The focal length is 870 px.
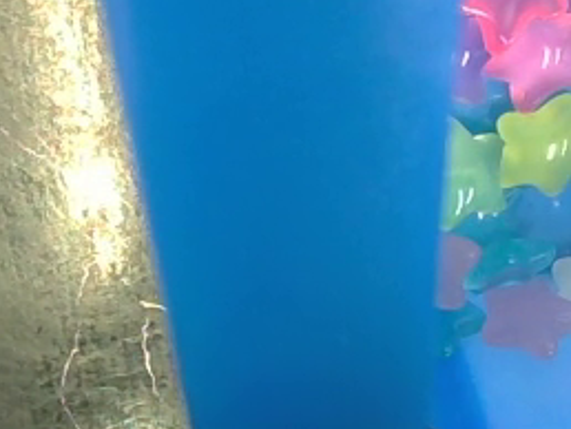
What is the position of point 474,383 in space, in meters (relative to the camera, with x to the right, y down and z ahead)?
(0.036, 0.033, 0.162)

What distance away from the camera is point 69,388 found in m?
0.23

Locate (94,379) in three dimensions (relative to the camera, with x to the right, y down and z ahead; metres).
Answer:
(-0.050, 0.043, 0.227)

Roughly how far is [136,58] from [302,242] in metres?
0.01

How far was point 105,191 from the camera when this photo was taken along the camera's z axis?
0.664 feet

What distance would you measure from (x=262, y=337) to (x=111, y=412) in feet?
0.65

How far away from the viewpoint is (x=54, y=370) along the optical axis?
225 mm

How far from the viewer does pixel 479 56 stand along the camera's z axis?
15.4 centimetres

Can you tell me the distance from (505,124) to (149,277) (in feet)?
0.32

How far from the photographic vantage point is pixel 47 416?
0.23 metres

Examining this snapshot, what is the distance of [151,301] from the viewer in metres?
0.22

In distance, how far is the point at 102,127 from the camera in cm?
19.5

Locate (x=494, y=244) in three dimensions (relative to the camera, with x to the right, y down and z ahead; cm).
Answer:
(4.3, 0.6, 17.5)

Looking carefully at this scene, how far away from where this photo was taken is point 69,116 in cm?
19.3

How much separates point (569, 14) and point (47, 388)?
6.20 inches

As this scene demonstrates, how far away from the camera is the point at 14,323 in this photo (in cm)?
21.7
